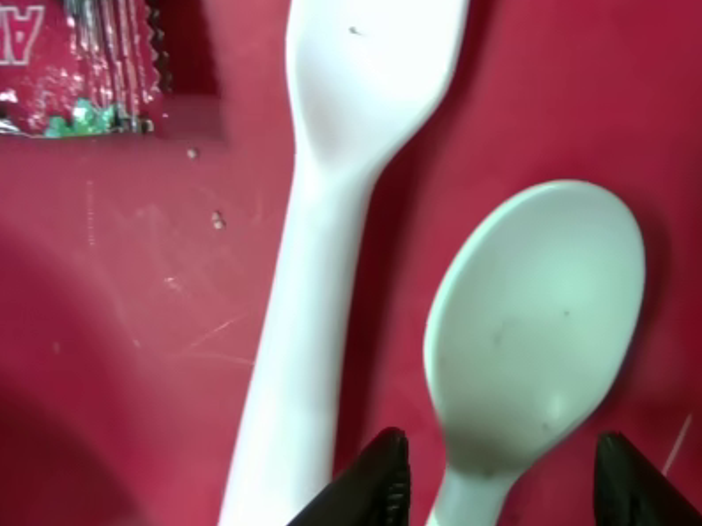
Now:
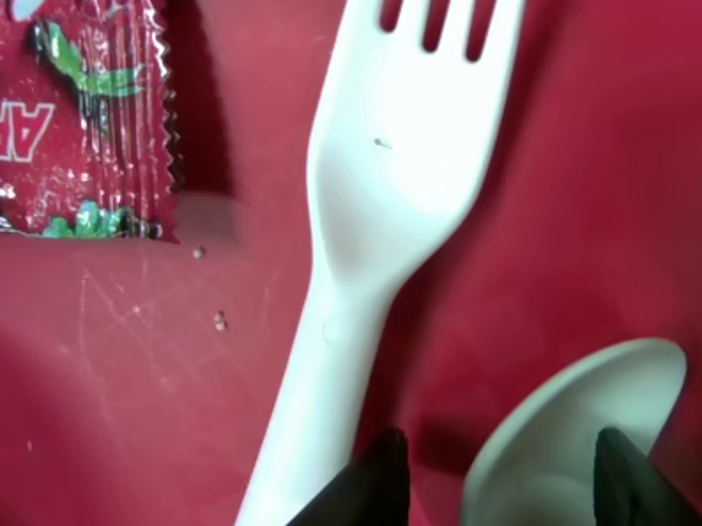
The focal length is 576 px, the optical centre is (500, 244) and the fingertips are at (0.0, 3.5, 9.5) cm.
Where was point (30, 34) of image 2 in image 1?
out of view
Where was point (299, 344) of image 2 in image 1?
[288, 232]
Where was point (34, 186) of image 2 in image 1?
[32, 88]
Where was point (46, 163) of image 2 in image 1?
[41, 64]
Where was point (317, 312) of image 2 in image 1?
[302, 199]
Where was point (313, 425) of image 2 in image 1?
[306, 310]
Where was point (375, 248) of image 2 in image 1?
[355, 132]
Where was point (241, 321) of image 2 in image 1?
[236, 219]
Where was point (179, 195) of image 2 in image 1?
[168, 94]
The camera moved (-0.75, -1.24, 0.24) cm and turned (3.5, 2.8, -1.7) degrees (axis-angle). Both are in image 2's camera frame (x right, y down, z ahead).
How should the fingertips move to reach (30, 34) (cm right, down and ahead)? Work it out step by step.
Match in image 1: out of view, so can't triangulate
Estimated depth ≈ 8.0 cm
Right of the camera = (x − centre x) × depth ÷ focal length = (30 − 500) × 8.0 ÷ 576 = -6.5 cm
Down from the camera = (y − centre y) × depth ÷ focal length = (34 − 244) × 8.0 ÷ 576 = -2.9 cm
From the fingertips = (right, down, depth) − fingertips = (-6.5, -2.9, 8.0) − (0.0, 3.5, 9.5) = (-6.5, -6.4, -1.5) cm
Is that point where the fingertips would close? no
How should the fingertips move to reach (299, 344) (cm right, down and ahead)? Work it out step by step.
Match in image 1: (288, 232)
Lens distortion: small
With the camera's turn undone = (288, 232) rotated by (-3.5, -2.8, 1.7) degrees = (255, 260)
Shift in y = 260 − 344 = -84 px
Pixels from centre = 260 − 244 = 16 px
Depth = (focal length × move down − pixels from centre × move ahead) ÷ shift = (576 × (-1.24) − 16 × 0.24) ÷ (-84) = (-714.24 − 3.84) ÷ (-84) = -718.08 ÷ (-84) = 8.5 cm
Right of the camera = (x − centre x) × depth ÷ focal length = (299 − 500) × 8.5 ÷ 576 = -3.0 cm
Down from the camera = (y − centre y) × depth ÷ focal length = (344 − 244) × 8.5 ÷ 576 = 1.5 cm
From the fingertips = (right, down, depth) − fingertips = (-3.0, 1.5, 8.5) − (0.0, 3.5, 9.5) = (-3.0, -2.0, -1.0) cm
Is that point where the fingertips would close? no
